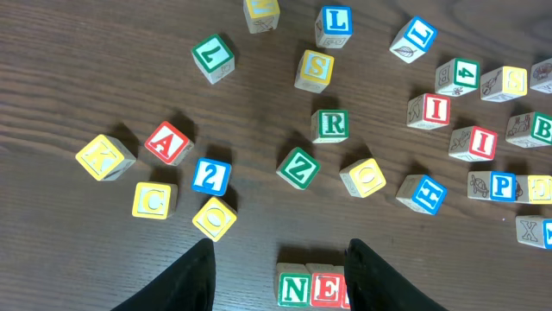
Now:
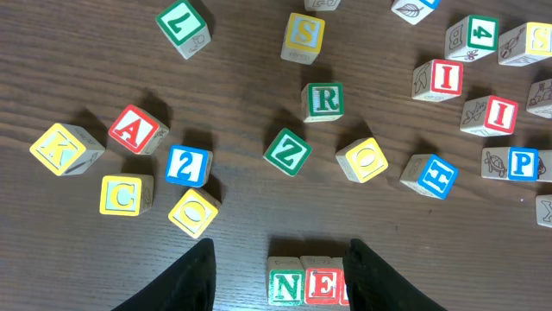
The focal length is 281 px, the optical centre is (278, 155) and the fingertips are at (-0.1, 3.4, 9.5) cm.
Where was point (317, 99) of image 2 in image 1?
[325, 123]
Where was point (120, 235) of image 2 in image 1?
[144, 238]
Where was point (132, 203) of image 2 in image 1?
[161, 207]
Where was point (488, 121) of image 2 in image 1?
[472, 148]
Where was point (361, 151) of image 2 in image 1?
[363, 170]
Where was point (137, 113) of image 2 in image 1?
[170, 129]
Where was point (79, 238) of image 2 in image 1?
[107, 239]
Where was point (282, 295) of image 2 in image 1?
[290, 297]
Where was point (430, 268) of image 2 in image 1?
[423, 279]
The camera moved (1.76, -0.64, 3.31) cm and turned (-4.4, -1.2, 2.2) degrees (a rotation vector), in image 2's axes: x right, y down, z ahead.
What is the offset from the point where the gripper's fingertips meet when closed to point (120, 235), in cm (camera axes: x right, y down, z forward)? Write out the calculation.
In image 1: (144, 238)
Lens distortion: small
Corrected for the turn = (144, 238) rotated by (4.4, 1.2, -2.2) degrees = (156, 219)
Parallax in x = 156 - 120 = 36 px
Pixels from centre = 156 - 278 = -122 px
Depth = (focal length * move right - pixels from centre * move ahead) / parallax = (281 * 1.76 - (-122) * 3.31) / 36 = (494.56 - (-403.82)) / 36 = 898.38 / 36 = 25.0 cm
Right of the camera: about -14.2 cm
Down from the camera: about 7.2 cm
From the fingertips = (right, down, depth) - fingertips = (-14.2, 7.2, 25.0) - (-0.1, 3.4, 9.5) = (-14.1, 3.8, 15.5) cm
Is that point where the fingertips would close? no
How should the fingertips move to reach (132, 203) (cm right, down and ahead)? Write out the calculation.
In image 1: (161, 207)
Lens distortion: small
Corrected for the turn = (161, 207) rotated by (4.4, 1.2, -2.2) degrees = (171, 189)
Parallax in x = 171 - 132 = 39 px
Pixels from centre = 171 - 278 = -107 px
Depth = (focal length * move right - pixels from centre * move ahead) / parallax = (281 * 1.76 - (-107) * 3.31) / 39 = (494.56 - (-354.17)) / 39 = 848.73 / 39 = 21.8 cm
Right of the camera = (x - centre x) * depth / focal length = (132 - 278) * 21.8 / 281 = -11.3 cm
Down from the camera = (y - centre y) * depth / focal length = (203 - 155) * 21.8 / 281 = 3.7 cm
From the fingertips = (right, down, depth) - fingertips = (-11.3, 3.7, 21.8) - (-0.1, 3.4, 9.5) = (-11.2, 0.3, 12.3) cm
Is that point where the fingertips would close? no
